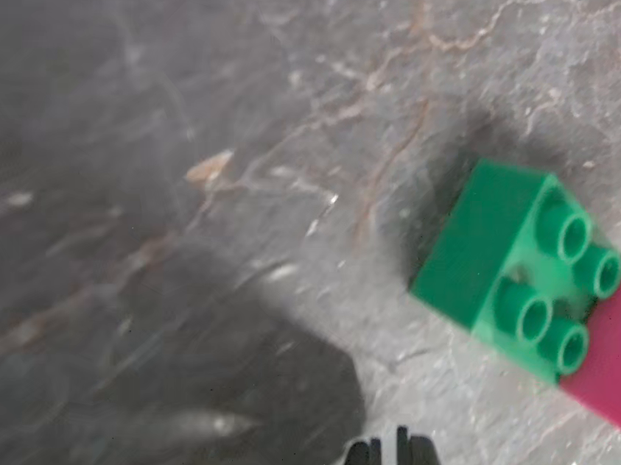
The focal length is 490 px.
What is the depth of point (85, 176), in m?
0.065
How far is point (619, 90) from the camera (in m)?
0.129
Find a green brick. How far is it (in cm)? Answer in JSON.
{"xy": [520, 269], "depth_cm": 9.3}
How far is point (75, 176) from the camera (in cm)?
6.5
